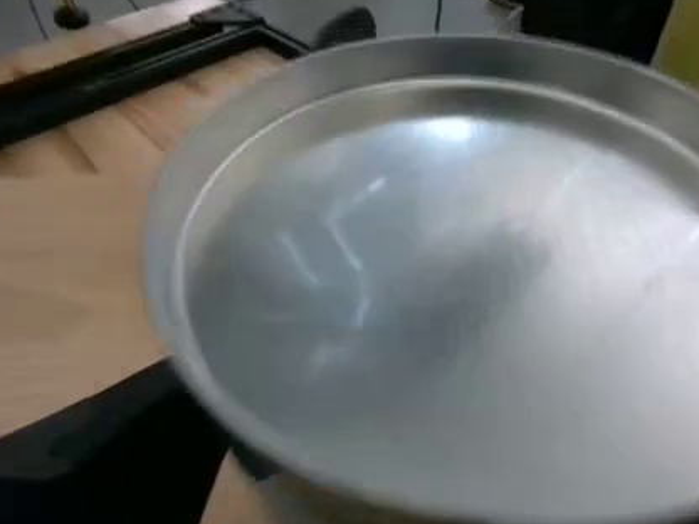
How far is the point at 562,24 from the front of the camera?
7.386 ft

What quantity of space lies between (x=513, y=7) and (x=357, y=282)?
3.008 meters

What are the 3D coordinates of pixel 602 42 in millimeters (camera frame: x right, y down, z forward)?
(1045, -905, 2158)

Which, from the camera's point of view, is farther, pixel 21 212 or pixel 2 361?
pixel 21 212

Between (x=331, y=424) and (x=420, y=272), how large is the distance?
0.032 m

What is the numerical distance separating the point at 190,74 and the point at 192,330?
55.1cm

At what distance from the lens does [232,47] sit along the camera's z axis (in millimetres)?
597

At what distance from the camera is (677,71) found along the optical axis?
0.136 meters

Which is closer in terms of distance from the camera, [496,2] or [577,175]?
[577,175]

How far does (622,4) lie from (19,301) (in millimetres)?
2413

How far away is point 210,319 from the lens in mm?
87

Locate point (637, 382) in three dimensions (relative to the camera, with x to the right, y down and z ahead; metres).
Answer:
(0.042, 0.018, 0.077)

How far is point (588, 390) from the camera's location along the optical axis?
7.8cm

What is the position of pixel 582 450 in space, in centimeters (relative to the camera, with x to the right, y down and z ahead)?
(3.1, 2.6, 7.2)

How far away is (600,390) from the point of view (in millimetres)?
77

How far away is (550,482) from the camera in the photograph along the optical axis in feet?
0.226

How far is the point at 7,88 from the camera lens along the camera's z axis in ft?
1.763

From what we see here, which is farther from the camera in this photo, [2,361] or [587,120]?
[2,361]

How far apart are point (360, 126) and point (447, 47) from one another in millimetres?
27

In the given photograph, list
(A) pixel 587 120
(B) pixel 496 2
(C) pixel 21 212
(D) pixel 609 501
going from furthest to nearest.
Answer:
(B) pixel 496 2 > (C) pixel 21 212 > (A) pixel 587 120 > (D) pixel 609 501

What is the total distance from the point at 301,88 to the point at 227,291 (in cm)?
4.8

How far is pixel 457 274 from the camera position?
3.73 inches

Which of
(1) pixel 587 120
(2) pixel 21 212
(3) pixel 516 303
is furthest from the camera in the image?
(2) pixel 21 212
